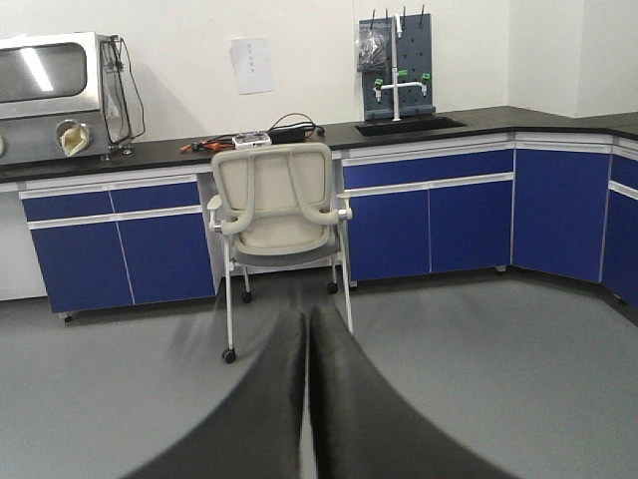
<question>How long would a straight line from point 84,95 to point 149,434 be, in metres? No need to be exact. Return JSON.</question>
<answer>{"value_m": 1.48}</answer>
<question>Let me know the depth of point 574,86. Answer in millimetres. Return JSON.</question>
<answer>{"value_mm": 2186}</answer>
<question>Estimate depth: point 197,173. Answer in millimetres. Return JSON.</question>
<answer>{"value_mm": 2180}</answer>
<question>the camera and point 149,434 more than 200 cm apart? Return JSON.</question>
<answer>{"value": false}</answer>
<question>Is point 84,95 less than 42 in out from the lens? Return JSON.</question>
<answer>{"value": false}</answer>
